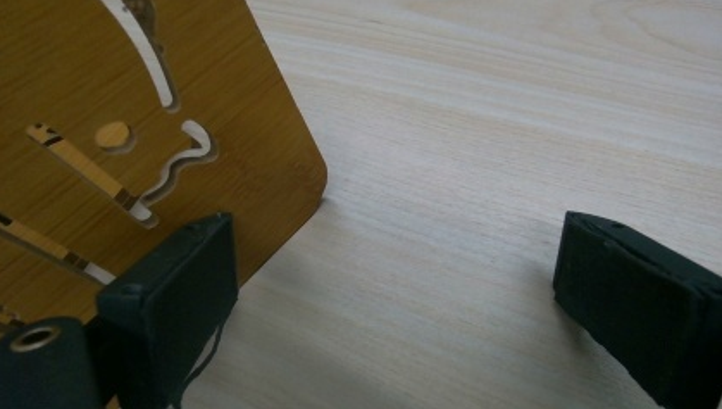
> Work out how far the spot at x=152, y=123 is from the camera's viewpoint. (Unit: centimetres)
7.3 centimetres
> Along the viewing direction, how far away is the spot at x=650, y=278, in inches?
2.5 inches
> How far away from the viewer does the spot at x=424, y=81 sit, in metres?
0.147 metres
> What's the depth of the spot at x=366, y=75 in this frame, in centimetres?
15.2 centimetres
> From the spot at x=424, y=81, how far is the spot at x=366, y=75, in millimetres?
24 millimetres
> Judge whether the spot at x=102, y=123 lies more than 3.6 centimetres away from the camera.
Yep
